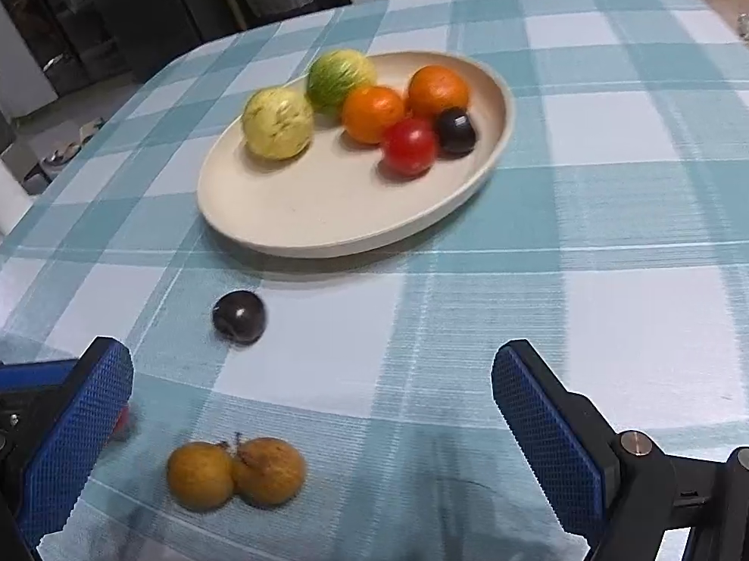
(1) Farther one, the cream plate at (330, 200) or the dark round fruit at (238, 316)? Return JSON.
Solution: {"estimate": "cream plate"}
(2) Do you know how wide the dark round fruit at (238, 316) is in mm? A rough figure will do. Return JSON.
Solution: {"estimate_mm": 26}
